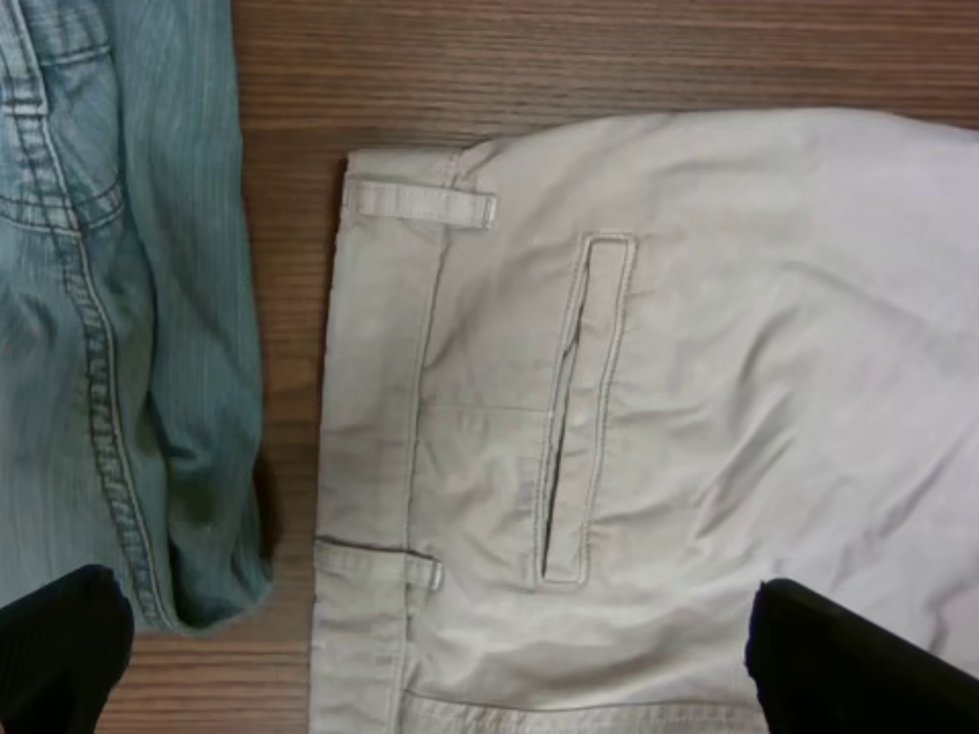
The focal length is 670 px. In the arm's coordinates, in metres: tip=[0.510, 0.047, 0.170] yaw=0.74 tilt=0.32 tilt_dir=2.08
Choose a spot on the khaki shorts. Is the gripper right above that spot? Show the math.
Khaki shorts: pixel (710, 333)
Where the gripper would land: (406, 388)
Offset right in the picture ≈ 0.126 m
Offset up in the picture ≈ 0.023 m
Picture right, in the arm's axes = (cos(yaw), sin(yaw)) = (cos(0.74), sin(0.74)) = (0.738, 0.674)
Picture up, in the arm's axes = (-sin(yaw), cos(yaw)) = (-0.674, 0.738)
Move = offset right × picture right + offset up × picture up = 0.126 × (0.738, 0.674) + 0.023 × (-0.674, 0.738) = (0.077, 0.102) m
New position = tip + move = (0.510, 0.047) + (0.077, 0.102) = (0.587, 0.149) m
Length of the move = √(0.077² + 0.102²) = 0.128 m
Lined up (within 0.02 m)? 0.128 ≥ 0.02, so no
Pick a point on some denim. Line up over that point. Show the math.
Denim: pixel (21, 345)
Where the gripper would land: (406, 388)
Offset right in the picture ≈ -0.131 m
Offset up in the picture ≈ 0.021 m
Picture right, in the arm's axes = (cos(yaw), sin(yaw)) = (cos(0.74), sin(0.74)) = (0.738, 0.674)
Picture up, in the arm's axes = (-sin(yaw), cos(yaw)) = (-0.674, 0.738)
Move = offset right × picture right + offset up × picture up = -0.131 × (0.738, 0.674) + 0.021 × (-0.674, 0.738) = (-0.111, -0.073) m
New position = tip + move = (0.510, 0.047) + (-0.111, -0.073) = (0.399, -0.026) m
Length of the move = √((-0.111)² + (-0.073)²) = 0.133 m
Lined up before the move (within 0.02 m)? 0.133 ≥ 0.02, so no
